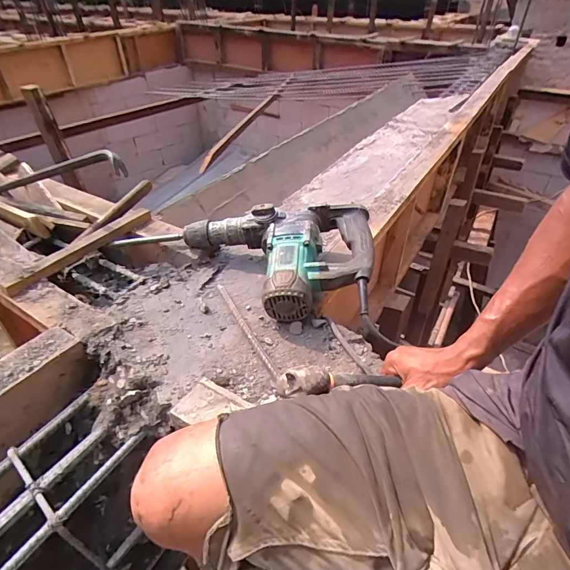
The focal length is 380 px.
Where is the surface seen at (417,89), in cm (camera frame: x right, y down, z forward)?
(83.1, -123.1, 242.5)

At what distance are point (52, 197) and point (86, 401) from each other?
0.62 metres

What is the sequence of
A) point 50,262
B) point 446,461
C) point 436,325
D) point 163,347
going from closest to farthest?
point 446,461 → point 163,347 → point 50,262 → point 436,325

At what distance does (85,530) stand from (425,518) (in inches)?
24.15

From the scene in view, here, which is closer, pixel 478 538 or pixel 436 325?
pixel 478 538

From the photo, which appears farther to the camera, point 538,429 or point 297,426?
point 297,426

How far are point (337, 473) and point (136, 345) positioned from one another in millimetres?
388

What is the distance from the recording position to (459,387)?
39.3 cm

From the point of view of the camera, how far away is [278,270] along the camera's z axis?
2.019 feet

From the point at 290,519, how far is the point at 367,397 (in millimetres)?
136

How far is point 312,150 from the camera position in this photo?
1.58m

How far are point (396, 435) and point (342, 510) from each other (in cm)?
8.1

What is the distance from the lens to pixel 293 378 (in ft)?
1.50

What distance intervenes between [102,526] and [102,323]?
347 mm

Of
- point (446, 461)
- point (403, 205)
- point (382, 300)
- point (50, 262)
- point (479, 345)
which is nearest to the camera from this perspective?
point (446, 461)

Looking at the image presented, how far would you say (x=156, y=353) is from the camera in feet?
1.92

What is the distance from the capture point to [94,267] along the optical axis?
2.952ft

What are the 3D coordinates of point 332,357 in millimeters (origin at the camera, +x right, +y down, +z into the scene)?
(74, 113, 595)

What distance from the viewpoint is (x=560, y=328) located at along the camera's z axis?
0.986ft

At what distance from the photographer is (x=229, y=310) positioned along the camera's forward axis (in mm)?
673

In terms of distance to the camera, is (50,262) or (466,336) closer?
(466,336)

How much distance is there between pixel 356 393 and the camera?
40.4cm

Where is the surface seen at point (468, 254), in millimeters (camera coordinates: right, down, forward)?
(720, -118, 1506)
